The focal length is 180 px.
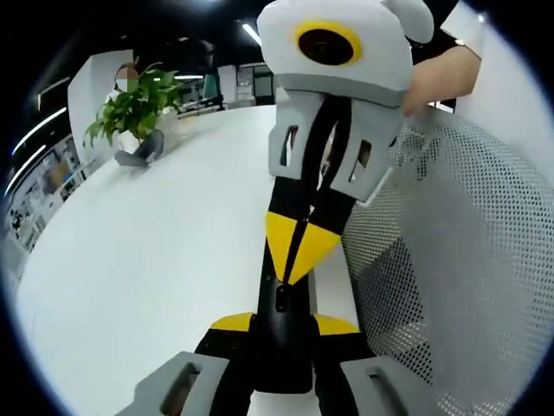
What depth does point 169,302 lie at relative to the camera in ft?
0.432

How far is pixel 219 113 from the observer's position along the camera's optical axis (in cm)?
111.5

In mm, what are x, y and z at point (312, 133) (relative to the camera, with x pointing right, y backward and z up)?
(15, -98, 53)

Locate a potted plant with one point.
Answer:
(134, 108)

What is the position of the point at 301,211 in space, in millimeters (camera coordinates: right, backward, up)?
(9, -108, 7)

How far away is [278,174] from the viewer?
109 millimetres

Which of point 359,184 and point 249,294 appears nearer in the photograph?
point 359,184

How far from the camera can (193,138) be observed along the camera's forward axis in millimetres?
555

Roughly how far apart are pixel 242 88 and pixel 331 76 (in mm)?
5459

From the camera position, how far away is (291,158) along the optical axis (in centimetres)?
10.5

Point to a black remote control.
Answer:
(281, 321)

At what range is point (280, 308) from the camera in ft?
0.363

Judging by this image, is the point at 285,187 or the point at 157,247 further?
the point at 157,247

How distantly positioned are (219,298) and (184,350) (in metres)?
0.057

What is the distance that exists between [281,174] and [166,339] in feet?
0.522

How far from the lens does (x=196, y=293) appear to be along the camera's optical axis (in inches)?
5.59

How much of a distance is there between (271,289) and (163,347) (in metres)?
0.110

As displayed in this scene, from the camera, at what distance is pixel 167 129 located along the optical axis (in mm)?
437
